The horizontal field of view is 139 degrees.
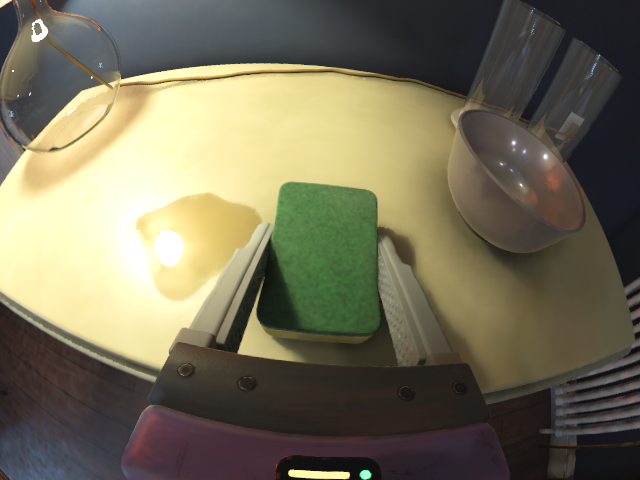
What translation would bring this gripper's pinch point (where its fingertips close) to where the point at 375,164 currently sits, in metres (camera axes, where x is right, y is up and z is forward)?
(0.049, 0.070, 0.064)

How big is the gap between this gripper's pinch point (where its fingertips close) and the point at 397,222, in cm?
6.7

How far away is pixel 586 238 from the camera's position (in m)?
0.216

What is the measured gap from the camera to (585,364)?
13.8cm

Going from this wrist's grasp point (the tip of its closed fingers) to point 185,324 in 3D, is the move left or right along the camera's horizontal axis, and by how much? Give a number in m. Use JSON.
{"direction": "left", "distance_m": 0.087}

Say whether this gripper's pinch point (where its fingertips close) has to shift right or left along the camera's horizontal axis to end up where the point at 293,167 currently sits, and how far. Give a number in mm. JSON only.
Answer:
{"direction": "left", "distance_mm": 25}

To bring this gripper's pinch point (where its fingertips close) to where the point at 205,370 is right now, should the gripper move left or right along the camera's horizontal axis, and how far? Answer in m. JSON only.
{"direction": "left", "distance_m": 0.029}

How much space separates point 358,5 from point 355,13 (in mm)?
15

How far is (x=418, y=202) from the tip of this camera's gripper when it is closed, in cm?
9.8

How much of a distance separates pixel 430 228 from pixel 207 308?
0.572ft

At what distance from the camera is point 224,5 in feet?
0.905

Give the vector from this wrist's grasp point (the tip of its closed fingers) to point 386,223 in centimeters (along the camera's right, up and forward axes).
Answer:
(4.9, 1.3, 2.9)

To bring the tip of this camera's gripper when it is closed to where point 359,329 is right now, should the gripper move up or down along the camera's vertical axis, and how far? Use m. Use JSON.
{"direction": "down", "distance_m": 0.043}

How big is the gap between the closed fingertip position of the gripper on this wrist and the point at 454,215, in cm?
12.3

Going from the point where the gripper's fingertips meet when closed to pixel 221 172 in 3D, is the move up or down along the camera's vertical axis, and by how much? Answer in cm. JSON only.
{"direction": "up", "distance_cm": 5.9}

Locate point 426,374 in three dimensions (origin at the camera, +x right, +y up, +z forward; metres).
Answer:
(0.027, -0.034, 0.058)

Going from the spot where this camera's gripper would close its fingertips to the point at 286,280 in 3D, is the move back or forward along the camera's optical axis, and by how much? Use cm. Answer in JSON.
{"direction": "back", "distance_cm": 3.4}

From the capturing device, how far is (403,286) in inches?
4.40

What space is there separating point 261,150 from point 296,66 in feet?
0.714

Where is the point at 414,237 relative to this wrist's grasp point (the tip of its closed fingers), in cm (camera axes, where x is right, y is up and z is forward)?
(7.0, 0.2, 2.5)
